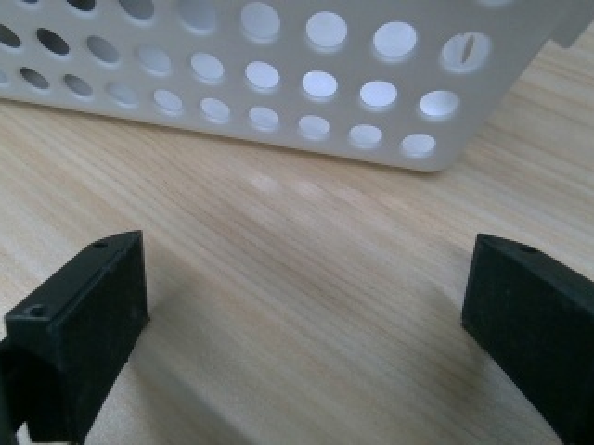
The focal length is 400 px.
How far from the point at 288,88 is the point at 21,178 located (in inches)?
3.42

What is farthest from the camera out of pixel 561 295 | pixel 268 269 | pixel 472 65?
pixel 268 269

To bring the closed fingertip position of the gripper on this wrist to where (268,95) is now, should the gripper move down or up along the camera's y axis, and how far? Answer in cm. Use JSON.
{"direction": "up", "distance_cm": 4.0}

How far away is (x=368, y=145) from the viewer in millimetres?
120

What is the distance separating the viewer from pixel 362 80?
9.7 cm

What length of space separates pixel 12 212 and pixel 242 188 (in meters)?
0.069

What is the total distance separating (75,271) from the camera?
6.6 cm

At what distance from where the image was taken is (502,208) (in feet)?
0.407

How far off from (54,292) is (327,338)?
65 millimetres

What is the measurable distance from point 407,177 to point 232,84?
60 millimetres

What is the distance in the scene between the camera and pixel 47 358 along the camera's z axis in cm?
5.4

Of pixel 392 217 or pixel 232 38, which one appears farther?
pixel 392 217

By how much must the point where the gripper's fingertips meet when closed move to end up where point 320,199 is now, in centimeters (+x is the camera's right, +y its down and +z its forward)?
(0.7, -1.3, 0.8)

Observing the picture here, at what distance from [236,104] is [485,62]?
6.2cm

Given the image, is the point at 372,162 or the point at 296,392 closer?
the point at 296,392

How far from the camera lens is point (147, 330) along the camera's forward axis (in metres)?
0.100

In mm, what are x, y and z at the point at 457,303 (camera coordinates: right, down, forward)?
(42, 21, 109)

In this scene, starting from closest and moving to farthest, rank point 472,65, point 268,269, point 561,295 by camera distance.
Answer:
point 561,295 < point 472,65 < point 268,269

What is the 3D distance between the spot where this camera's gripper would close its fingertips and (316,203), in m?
0.016

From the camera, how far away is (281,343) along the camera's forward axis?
0.101 metres

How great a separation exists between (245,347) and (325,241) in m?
0.036

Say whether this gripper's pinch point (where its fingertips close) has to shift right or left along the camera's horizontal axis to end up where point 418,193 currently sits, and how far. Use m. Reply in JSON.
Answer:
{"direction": "right", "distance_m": 0.037}

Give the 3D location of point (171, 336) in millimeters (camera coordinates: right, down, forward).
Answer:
(-32, 29, 99)

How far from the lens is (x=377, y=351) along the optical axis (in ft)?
0.334

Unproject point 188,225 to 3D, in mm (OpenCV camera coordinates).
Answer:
(-31, 1, 114)

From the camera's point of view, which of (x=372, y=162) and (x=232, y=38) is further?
(x=372, y=162)

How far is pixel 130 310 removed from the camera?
0.259 feet
